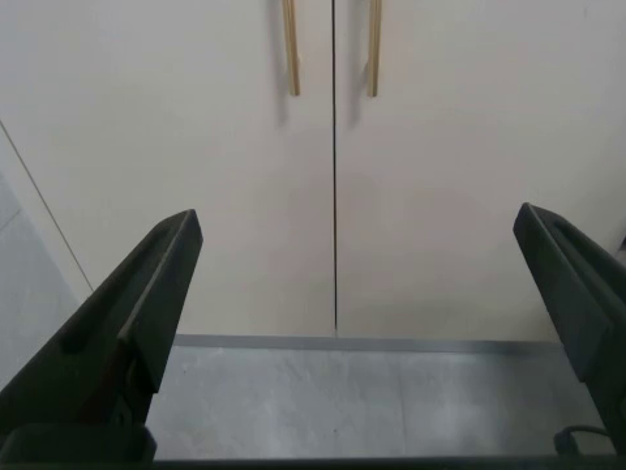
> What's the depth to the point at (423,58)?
45.9 centimetres
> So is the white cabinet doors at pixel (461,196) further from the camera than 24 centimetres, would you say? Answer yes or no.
yes
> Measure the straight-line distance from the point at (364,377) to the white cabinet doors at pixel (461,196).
46.4 centimetres
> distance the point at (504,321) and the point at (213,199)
54.9 centimetres
